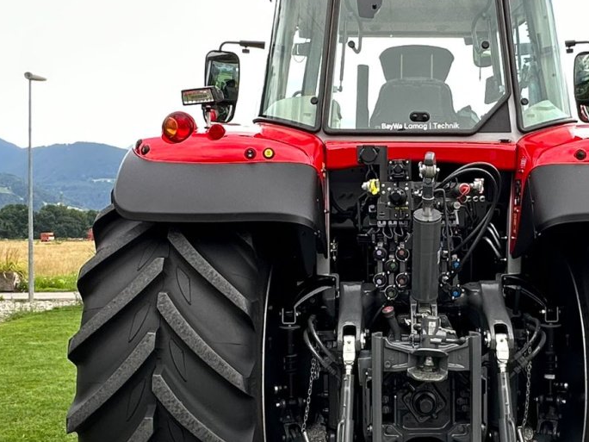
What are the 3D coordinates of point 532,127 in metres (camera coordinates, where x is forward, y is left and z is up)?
(3.23, -1.03, 0.41)

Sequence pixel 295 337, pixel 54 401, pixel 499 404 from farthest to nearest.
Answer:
pixel 54 401 > pixel 295 337 > pixel 499 404

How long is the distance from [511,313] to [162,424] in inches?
59.3

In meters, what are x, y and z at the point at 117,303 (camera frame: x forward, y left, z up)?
(2.72, 0.59, -0.28)

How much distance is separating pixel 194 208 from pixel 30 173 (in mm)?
17947

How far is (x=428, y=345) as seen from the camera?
8.63 ft

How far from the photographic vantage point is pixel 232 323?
2730 millimetres

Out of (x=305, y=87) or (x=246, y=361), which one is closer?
(x=246, y=361)

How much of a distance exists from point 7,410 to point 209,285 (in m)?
4.84

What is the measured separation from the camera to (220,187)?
2.74 meters

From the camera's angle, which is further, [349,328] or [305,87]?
[305,87]

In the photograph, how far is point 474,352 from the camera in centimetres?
258

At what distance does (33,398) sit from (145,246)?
5.17m

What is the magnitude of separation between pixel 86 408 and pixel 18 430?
3802 mm

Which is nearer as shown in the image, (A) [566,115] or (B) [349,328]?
(B) [349,328]

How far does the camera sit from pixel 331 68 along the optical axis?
3.39 m

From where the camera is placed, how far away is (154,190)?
276 cm

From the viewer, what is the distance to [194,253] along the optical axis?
2.77 meters

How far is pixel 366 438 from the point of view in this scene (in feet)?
8.81

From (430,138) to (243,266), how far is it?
3.28ft

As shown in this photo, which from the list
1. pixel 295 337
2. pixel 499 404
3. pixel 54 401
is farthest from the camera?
pixel 54 401

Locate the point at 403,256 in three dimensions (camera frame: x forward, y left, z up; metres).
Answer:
(2.93, -0.42, -0.14)

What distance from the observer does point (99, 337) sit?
107 inches
